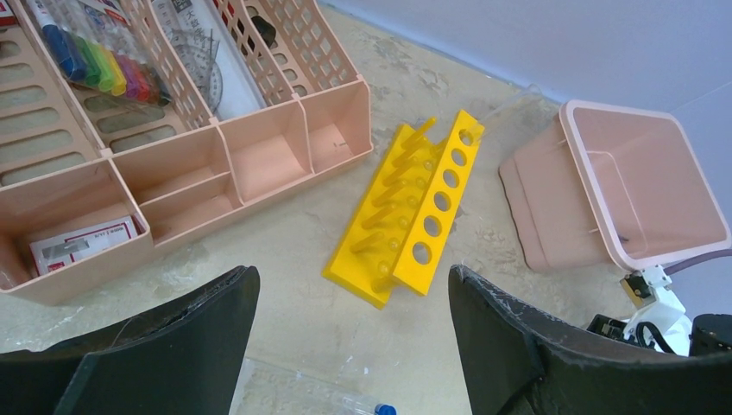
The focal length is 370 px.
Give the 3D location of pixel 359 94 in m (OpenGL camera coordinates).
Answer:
(-0.013, 0.126, -0.402)

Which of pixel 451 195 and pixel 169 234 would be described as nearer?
pixel 169 234

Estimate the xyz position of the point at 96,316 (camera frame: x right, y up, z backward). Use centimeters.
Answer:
(-22.4, -8.5, -29.8)

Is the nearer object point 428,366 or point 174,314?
point 174,314

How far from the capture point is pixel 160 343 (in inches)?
3.10

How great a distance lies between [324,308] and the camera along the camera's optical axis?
0.383 m

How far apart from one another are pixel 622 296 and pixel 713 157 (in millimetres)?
333

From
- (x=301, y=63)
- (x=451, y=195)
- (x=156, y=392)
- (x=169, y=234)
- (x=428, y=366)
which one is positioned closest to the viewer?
(x=156, y=392)

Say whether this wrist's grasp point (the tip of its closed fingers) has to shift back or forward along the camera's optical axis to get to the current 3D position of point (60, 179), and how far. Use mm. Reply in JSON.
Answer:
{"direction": "forward", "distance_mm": 104}

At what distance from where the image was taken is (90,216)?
0.311 metres

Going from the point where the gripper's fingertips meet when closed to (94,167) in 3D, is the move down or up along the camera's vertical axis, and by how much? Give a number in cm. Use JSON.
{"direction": "up", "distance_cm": 5.6}

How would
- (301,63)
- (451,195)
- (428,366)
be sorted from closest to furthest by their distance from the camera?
(451,195)
(428,366)
(301,63)

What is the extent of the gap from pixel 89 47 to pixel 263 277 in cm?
23.9

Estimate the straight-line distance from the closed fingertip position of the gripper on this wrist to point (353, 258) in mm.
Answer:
254

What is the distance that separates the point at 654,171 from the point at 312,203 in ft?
1.817

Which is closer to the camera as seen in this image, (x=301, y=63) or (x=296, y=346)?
(x=296, y=346)

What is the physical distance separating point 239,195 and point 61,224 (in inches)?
5.57

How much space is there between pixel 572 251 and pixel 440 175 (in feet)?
0.664

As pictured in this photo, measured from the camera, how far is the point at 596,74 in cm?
67.2

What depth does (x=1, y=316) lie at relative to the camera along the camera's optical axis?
27.4cm

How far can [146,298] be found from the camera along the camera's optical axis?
31.7cm

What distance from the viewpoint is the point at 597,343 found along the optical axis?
7.2cm

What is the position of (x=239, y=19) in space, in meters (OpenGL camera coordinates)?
(-0.129, 0.187, -0.360)

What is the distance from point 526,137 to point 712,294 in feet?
1.413

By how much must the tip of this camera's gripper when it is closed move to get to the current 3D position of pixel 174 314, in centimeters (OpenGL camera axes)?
(-4.1, -0.1, 5.7)

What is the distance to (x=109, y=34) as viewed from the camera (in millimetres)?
323

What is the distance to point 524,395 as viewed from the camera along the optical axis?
0.078 metres
